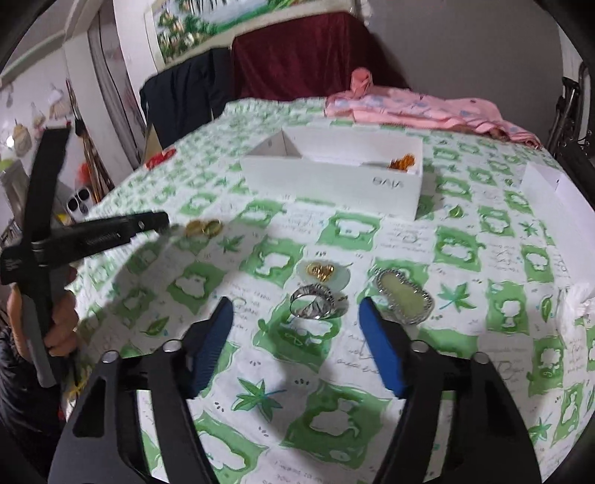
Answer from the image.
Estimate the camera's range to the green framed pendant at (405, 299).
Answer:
The green framed pendant at (405, 299) is at a depth of 5.2 inches.
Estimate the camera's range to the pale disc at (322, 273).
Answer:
The pale disc at (322, 273) is at a depth of 6.3 inches.
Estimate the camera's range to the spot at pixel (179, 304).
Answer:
The spot at pixel (179, 304) is at a depth of 6.3 inches.
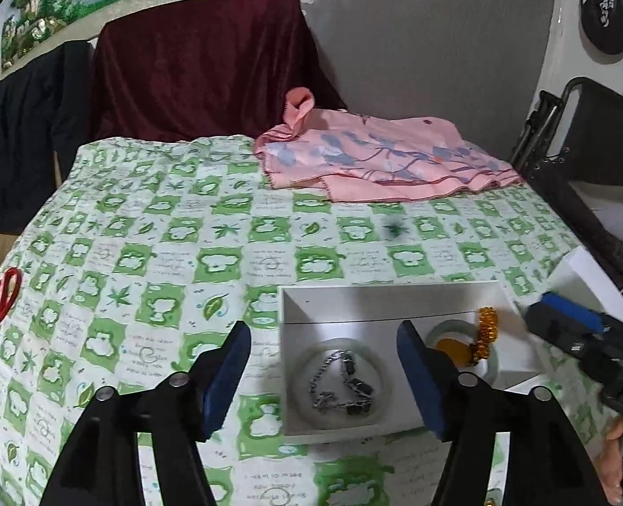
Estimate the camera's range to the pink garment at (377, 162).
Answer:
The pink garment at (377, 162) is at a depth of 15.9 inches.
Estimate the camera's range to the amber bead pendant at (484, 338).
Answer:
The amber bead pendant at (484, 338) is at a depth of 7.0 inches.
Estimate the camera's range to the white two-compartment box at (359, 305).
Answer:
The white two-compartment box at (359, 305) is at a depth of 7.7 inches.
